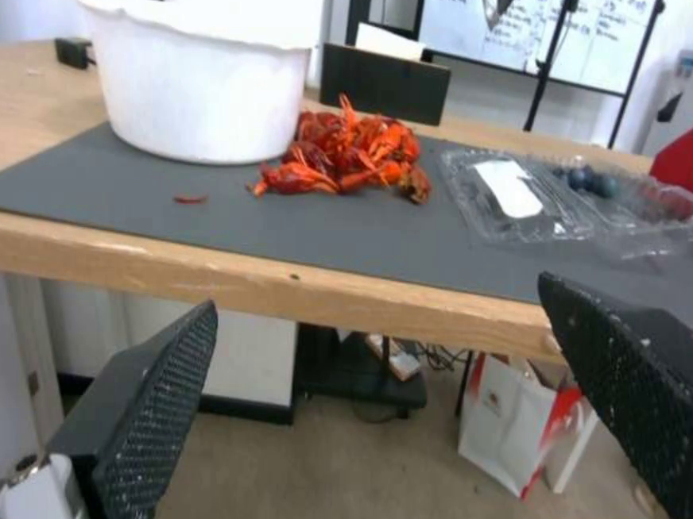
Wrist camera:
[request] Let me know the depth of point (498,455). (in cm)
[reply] Approximately 111.0 cm
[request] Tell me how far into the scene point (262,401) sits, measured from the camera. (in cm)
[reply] Approximately 113.2 cm
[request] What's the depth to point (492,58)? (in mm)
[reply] Approximately 2497 mm
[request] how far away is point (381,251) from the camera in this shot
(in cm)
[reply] Approximately 28.3 cm
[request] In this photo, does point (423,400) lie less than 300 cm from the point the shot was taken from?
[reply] Yes
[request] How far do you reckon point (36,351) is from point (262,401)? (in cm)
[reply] Approximately 56.3 cm
